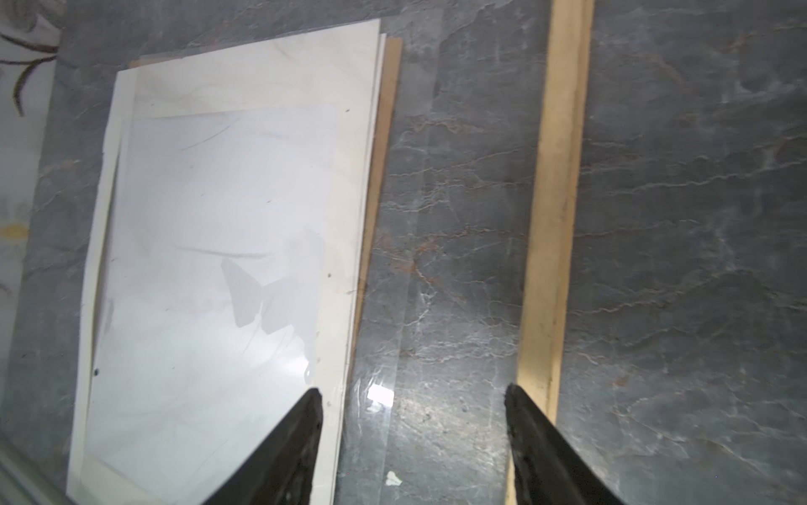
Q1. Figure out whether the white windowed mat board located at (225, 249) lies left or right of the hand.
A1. left

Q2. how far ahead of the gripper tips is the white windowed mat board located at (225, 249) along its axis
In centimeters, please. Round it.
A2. 14

